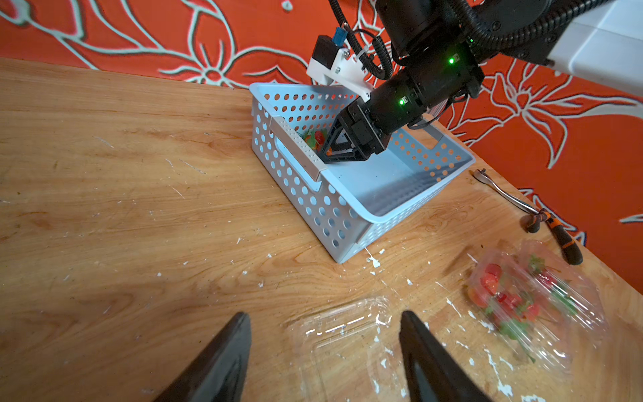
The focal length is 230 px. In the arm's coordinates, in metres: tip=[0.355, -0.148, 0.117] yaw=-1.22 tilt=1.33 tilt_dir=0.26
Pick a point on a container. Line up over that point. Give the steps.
Container: at (351, 200)
Where the gripper would land: (278, 380)
Error right in the picture ≈ 0.030 m
Error up in the picture ≈ 0.098 m
Picture right, in the arm's axes = (cos(yaw), sin(yaw)) = (cos(-1.22), sin(-1.22)) = (0.344, -0.939)
Picture up, in the arm's axes = (-sin(yaw), cos(yaw)) = (0.939, 0.344)
Move = error right · picture right + error up · picture up = 0.030 · (0.344, -0.939) + 0.098 · (0.939, 0.344) = (0.102, 0.006) m
New position = tip + move = (0.355, -0.148) + (0.102, 0.006) = (0.457, -0.142) m
Distance to move = √(0.102² + 0.006²) = 0.102 m
Lined up to begin with (within 0.02 m)? 0.102 ≥ 0.02, so no
